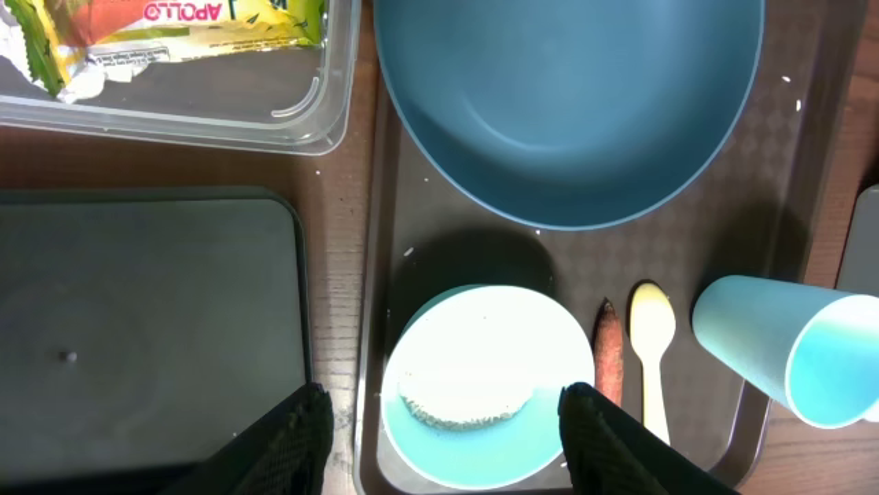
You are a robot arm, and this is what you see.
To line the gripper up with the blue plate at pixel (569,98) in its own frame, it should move 0.076 m right and 0.035 m up.
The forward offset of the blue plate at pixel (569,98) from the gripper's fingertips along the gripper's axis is 0.209 m.
